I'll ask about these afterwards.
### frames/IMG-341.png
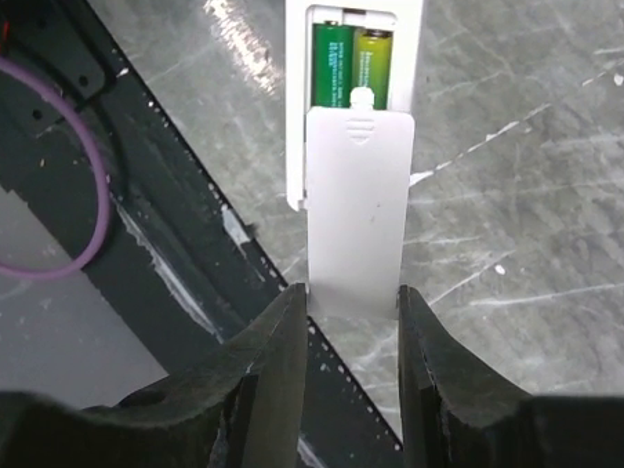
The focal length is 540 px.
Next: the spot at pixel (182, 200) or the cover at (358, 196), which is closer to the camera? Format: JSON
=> {"value": "cover at (358, 196)"}
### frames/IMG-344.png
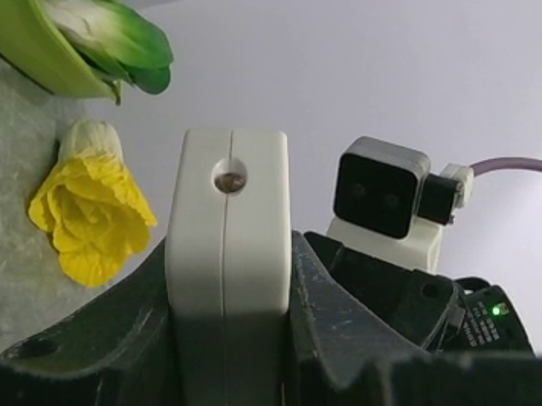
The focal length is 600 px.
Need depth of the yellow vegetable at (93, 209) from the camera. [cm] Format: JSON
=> {"value_cm": 65.6}
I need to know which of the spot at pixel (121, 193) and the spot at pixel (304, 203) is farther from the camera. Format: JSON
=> {"value": "spot at pixel (304, 203)"}
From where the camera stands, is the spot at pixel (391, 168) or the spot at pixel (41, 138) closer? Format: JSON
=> {"value": "spot at pixel (391, 168)"}
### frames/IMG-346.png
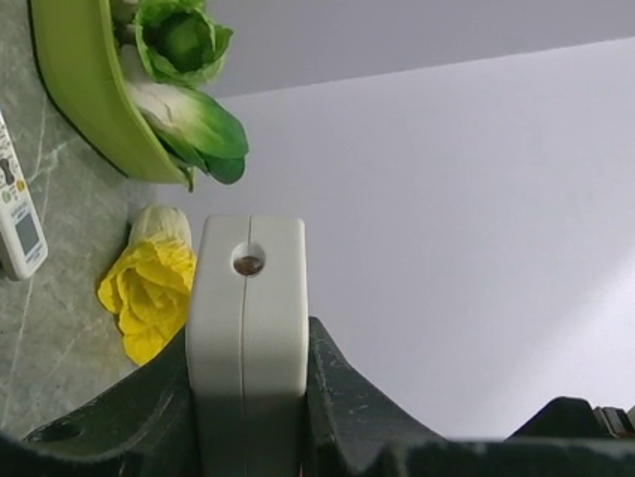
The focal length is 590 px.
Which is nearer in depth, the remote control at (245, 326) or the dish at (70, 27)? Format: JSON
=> {"value": "remote control"}
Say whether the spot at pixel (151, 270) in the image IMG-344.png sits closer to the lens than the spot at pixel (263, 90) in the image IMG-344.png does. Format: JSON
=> {"value": true}
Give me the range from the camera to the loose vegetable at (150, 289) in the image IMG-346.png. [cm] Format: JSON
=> {"value_cm": 63.7}
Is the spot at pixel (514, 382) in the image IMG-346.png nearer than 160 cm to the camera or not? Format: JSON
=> {"value": true}
